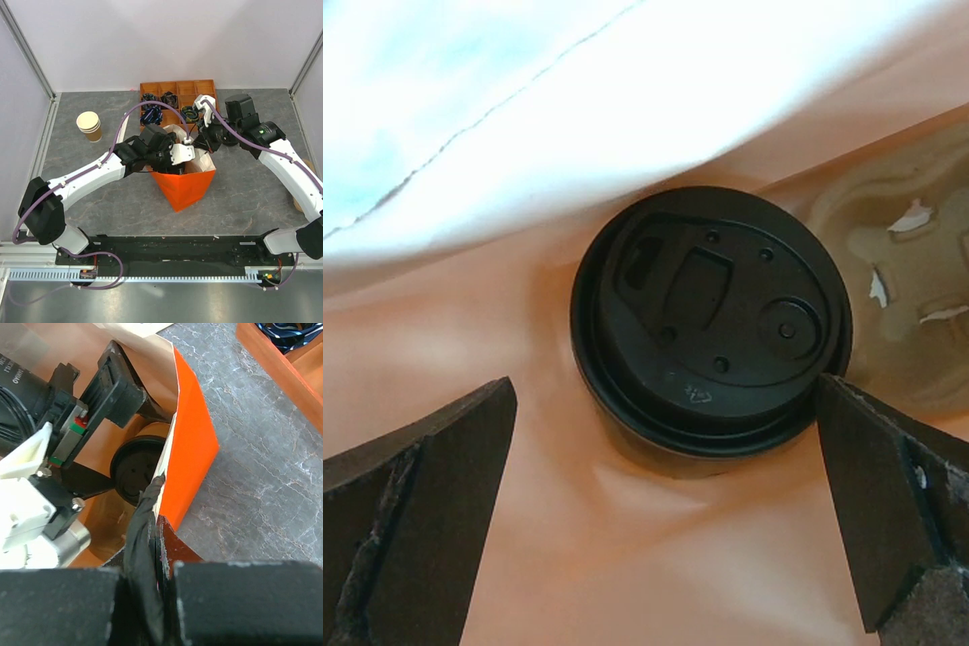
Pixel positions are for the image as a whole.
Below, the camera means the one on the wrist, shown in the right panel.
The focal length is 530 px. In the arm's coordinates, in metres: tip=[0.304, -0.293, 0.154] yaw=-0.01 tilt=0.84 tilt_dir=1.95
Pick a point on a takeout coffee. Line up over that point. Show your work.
Takeout coffee: at (709, 330)
Where the gripper would land: (664, 391)
Offset right in the image ≈ 0.009 m
Offset up in the image ≈ 0.016 m
Image right, in the arm's axes = (cos(yaw), sin(yaw)) = (cos(-0.01), sin(-0.01)) = (1.000, -0.010)
Image up, in the arm's axes = (-sin(yaw), cos(yaw)) = (0.010, 1.000)
Move = offset right × image right + offset up × image up = 0.009 × (1.000, -0.010) + 0.016 × (0.010, 1.000) = (0.009, 0.016) m
Target = tip + move = (0.304, -0.293) + (0.009, 0.016) = (0.313, -0.277) m
Distance to move = √(0.009² + 0.016²) = 0.018 m
Lined up to begin with (within 0.02 m)? 0.018 < 0.02, so yes
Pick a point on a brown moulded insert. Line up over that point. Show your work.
Brown moulded insert: at (958, 269)
Where the gripper would land: (664, 391)
Offset right in the image ≈ 0.080 m
Offset up in the image ≈ 0.033 m
Image right, in the arm's axes = (cos(yaw), sin(yaw)) = (cos(-0.01), sin(-0.01)) = (1.000, -0.010)
Image up, in the arm's axes = (-sin(yaw), cos(yaw)) = (0.010, 1.000)
Move = offset right × image right + offset up × image up = 0.080 × (1.000, -0.010) + 0.033 × (0.010, 1.000) = (0.080, 0.032) m
Target = tip + move = (0.304, -0.293) + (0.080, 0.032) = (0.384, -0.261) m
Distance to move = √(0.080² + 0.032²) = 0.086 m
Lined up to begin with (within 0.02 m)? 0.086 ≥ 0.02, so no
